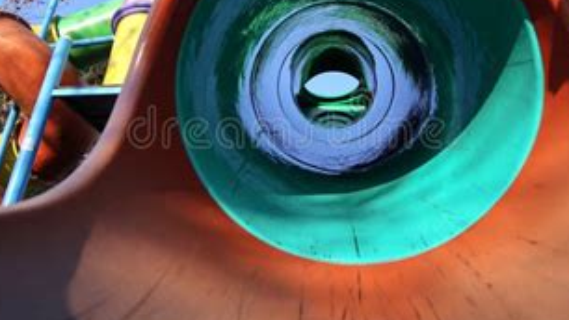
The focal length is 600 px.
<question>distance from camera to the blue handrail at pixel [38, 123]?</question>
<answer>That's 385.5 centimeters.</answer>
